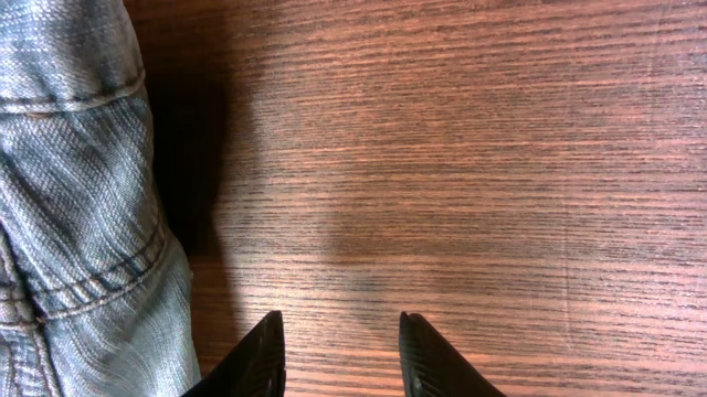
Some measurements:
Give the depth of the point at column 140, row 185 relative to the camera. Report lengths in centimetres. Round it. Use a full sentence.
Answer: The point at column 140, row 185 has a depth from the camera of 9 cm.
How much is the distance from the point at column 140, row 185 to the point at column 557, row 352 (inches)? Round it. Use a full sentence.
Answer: The distance of the point at column 140, row 185 from the point at column 557, row 352 is about 5 in.
